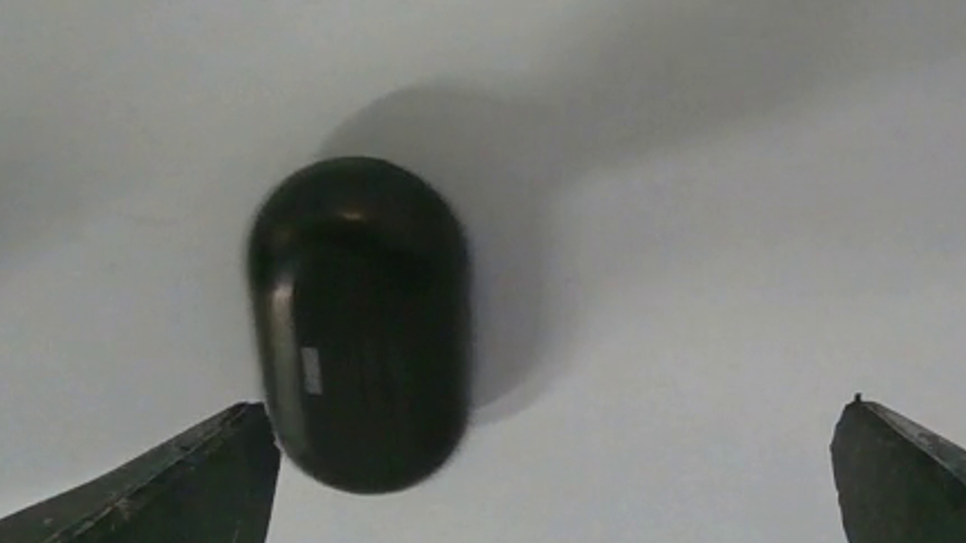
- How far are the pincers' tips from the rounded black charging case @ [359, 238]? Answer in centimetres. No need to be exact. Leave out the unit.
= 5
